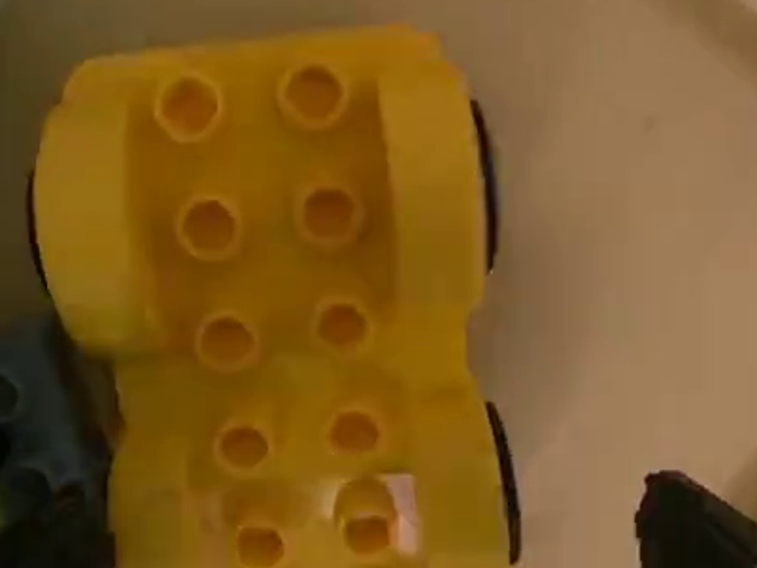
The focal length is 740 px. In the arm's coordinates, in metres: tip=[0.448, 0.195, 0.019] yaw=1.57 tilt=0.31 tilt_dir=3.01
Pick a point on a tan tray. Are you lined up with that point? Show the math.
Tan tray: pixel (723, 300)
Going straight down, the gripper lands at: (375, 503)
Offset right in the picture ~ 0.065 m
Offset up in the picture ~ 0.019 m
Picture right, in the arm's axes = (cos(yaw), sin(yaw)) = (cos(1.57), sin(1.57)) = (0.001, 1.000)
Picture up, in the arm's axes = (-sin(yaw), cos(yaw)) = (-1.000, 0.001)
Move = offset right * picture right + offset up * picture up = 0.065 * (0.001, 1.000) + 0.019 * (-1.000, 0.001) = (-0.019, 0.065) m
New position = tip + move = (0.448, 0.195) + (-0.019, 0.065) = (0.429, 0.260) m
Length of the move = sqrt((-0.019)**2 + 0.065**2) = 0.068 m
Lined up (within 0.02 m)? 0.068 >= 0.02, so no
